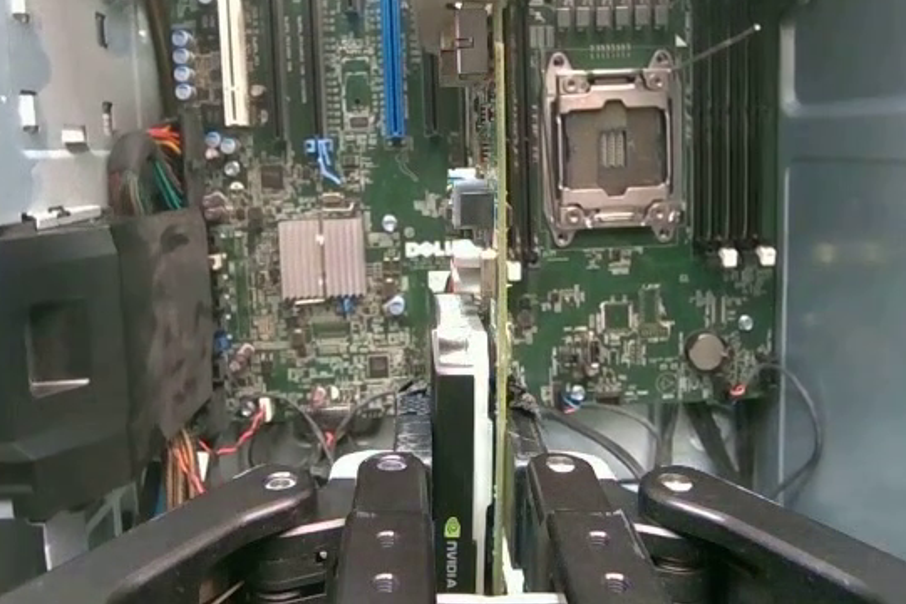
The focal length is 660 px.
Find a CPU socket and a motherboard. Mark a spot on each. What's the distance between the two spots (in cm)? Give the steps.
CPU socket: pixel (613, 121), depth ≈ 35.1 cm
Motherboard: pixel (350, 183), depth ≈ 35.2 cm
Offset in the image plane ≈ 14.4 cm
Depth offset = 35.2 - 35.1 = 0.1 cm
Distance = sqrt(offset in the image plane^2 + depth offset^2) = sqrt(14.4^2 + 0.1^2) = 14.4 cm
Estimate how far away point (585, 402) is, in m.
0.365
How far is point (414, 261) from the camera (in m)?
0.357
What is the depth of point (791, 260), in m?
0.350
